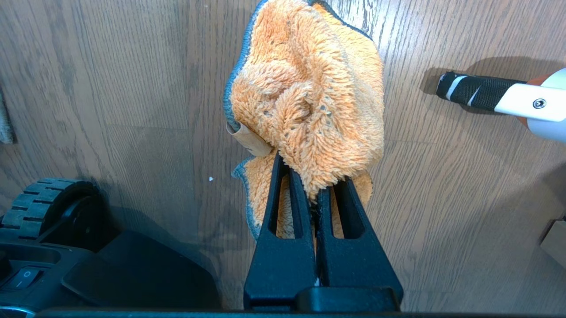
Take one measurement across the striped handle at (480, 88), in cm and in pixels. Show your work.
Actual span ≈ 3.5 cm
Edges: (477, 107), (482, 76)
Apparent span = √((482 − 477)² + (107 − 76)²) = 31 px
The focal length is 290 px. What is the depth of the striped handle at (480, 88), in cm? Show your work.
Distance = focal length × actual span ÷ apparent span = 290 × 3.5 ÷ 31 = 32.7 cm
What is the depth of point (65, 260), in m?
0.312
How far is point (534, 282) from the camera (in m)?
0.541
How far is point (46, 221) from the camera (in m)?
0.363
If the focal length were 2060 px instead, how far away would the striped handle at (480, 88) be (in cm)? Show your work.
Distance = focal length × actual span ÷ apparent span = 2060 × 3.5 ÷ 31 = 232.6 cm
